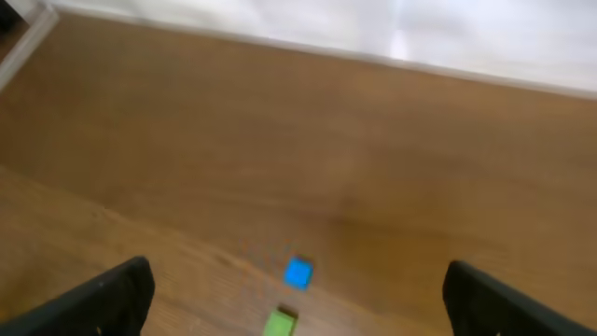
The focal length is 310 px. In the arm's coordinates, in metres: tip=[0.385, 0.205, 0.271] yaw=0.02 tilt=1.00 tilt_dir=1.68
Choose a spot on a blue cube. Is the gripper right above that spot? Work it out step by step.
Blue cube: at (299, 271)
Going straight down, the gripper lands at: (329, 317)
Gap right in the picture ≈ -0.033 m
Gap up in the picture ≈ 0.048 m
Picture right, in the arm's axes = (cos(yaw), sin(yaw)) = (cos(0.02), sin(0.02)) = (1.000, 0.020)
Picture up, in the arm's axes = (-sin(yaw), cos(yaw)) = (-0.020, 1.000)
Move = gap right · picture right + gap up · picture up = -0.033 · (1.000, 0.020) + 0.048 · (-0.020, 1.000) = (-0.034, 0.047) m
Goal = tip + move = (0.385, 0.205) + (-0.034, 0.047) = (0.351, 0.252) m
Length of the move = √((-0.034)² + 0.047²) = 0.058 m
Lined up (within 0.02 m)? 0.058 ≥ 0.02, so no
